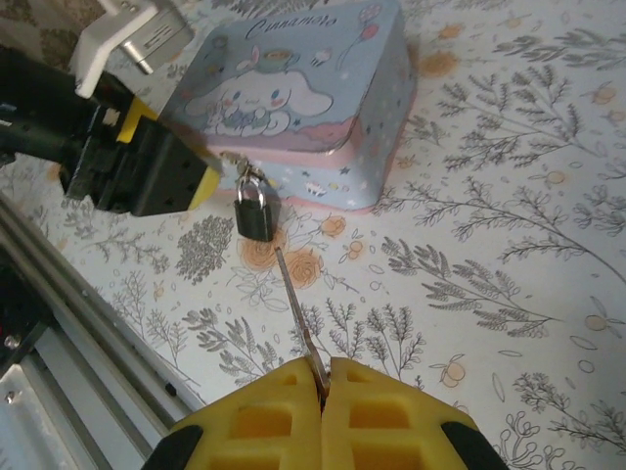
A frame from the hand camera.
> Less than 44 cm between the lens and the pastel cartoon tin at (303, 88)?
yes
> Is it the case that the metal rail at (59, 323) lies farther from the camera than the small dark padlock at (253, 211)?
yes
> How far does pixel (601, 390) lie from the point of view of this shot? I need it in centimetres. Leave out the unit.
17.9
> Is pixel (187, 399) more than 60 cm from where the picture was taken?
no
> Depth reading at pixel (214, 119)? I need it in centimetres. Leave out the unit.
26.9
> The metal rail at (59, 323) to the small dark padlock at (253, 211), how far? I need it in centimetres. Leave out the unit.
23.3
> Could you estimate how far pixel (104, 420) is from the camera? I need it in centimetres. Leave out the unit.
28.4
